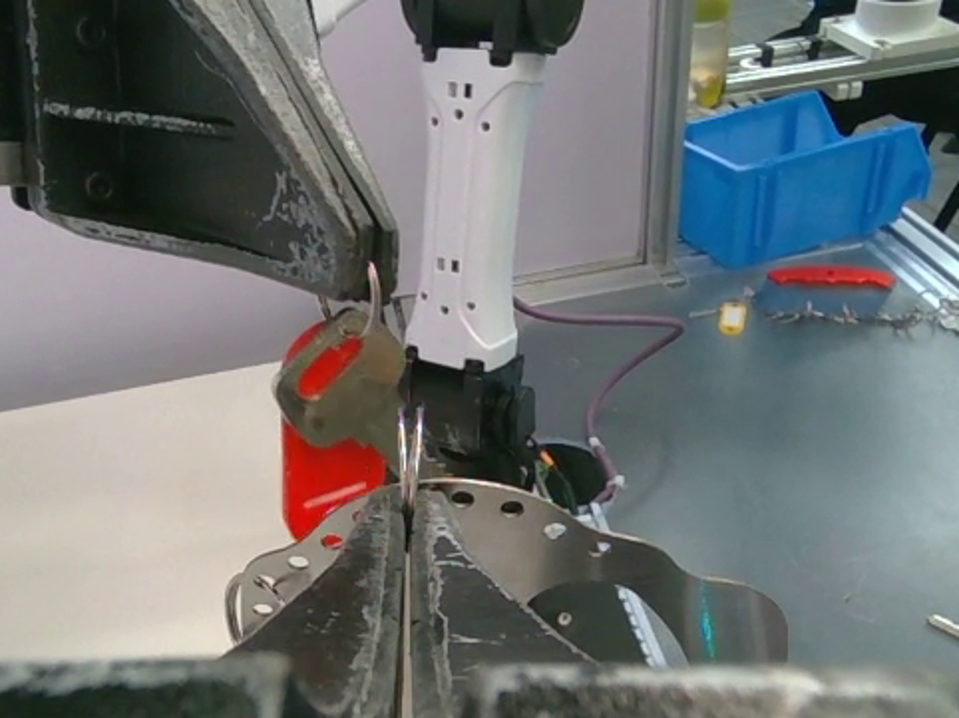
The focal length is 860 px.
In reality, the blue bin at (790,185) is 23.6 centimetres wide.
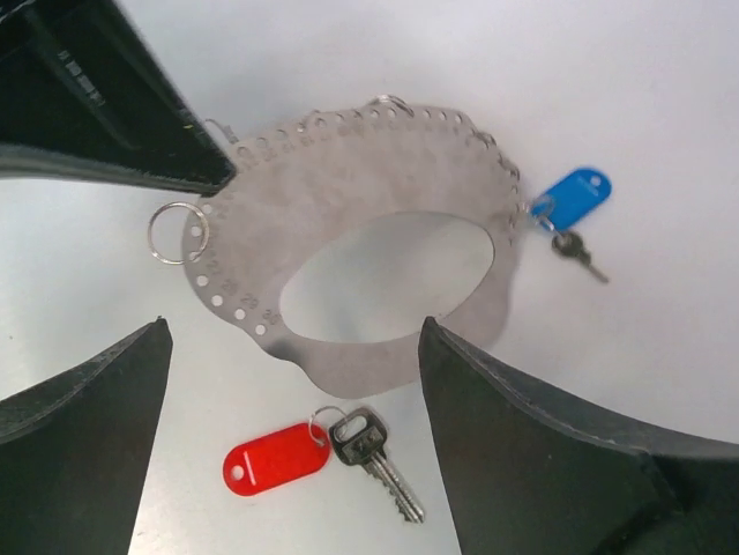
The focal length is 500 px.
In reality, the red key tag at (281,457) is 2.1 centimetres wide.
